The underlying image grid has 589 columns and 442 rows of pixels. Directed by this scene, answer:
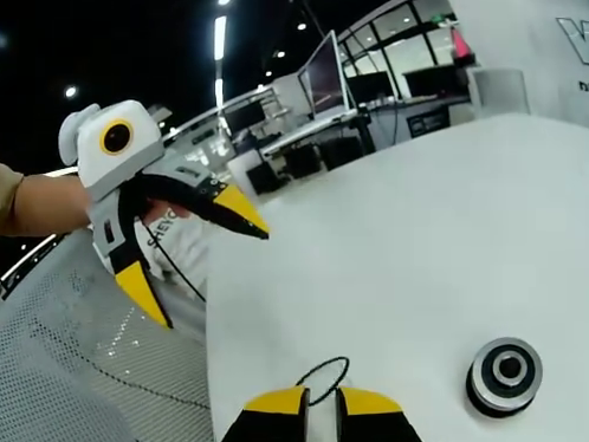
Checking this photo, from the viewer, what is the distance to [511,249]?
0.154 metres

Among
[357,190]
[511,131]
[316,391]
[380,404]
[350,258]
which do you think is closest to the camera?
[380,404]

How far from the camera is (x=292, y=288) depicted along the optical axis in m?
0.235

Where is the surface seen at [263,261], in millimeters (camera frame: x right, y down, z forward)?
(-39, 50, 308)

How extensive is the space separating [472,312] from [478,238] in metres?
0.092

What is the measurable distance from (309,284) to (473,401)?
6.85 inches

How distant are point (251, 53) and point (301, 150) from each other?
2046 millimetres

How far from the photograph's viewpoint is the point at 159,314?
0.118 meters

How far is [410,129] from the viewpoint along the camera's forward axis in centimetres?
177.9

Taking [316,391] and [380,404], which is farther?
[316,391]

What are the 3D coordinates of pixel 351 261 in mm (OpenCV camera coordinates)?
(55, 39, 234)

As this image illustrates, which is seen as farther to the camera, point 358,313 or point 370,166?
point 370,166

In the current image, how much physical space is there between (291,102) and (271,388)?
500.3cm

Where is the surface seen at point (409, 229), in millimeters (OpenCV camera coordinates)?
(120, 7, 242)

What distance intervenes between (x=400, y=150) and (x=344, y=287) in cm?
45.5

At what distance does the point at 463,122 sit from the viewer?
5.307 feet

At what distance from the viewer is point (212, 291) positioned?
29.8 centimetres

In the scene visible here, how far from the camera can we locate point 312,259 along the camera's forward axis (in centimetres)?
26.8

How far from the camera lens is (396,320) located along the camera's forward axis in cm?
15.1

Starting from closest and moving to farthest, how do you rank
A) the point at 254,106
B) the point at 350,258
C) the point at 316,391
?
the point at 316,391 → the point at 350,258 → the point at 254,106

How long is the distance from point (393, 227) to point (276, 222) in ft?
0.676

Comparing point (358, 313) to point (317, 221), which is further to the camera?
point (317, 221)

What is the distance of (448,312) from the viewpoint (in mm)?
136
